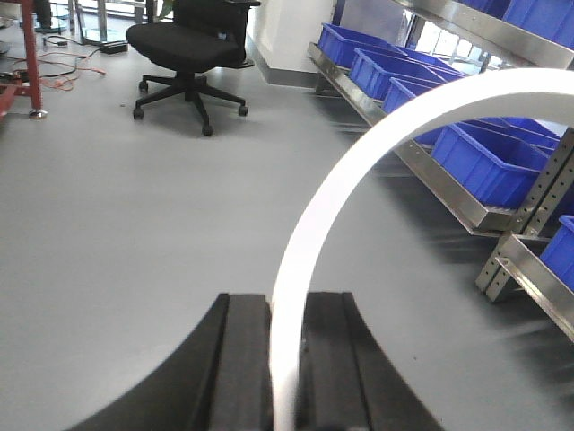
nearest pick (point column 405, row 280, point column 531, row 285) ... point column 531, row 285
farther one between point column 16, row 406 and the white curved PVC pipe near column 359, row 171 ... point column 16, row 406
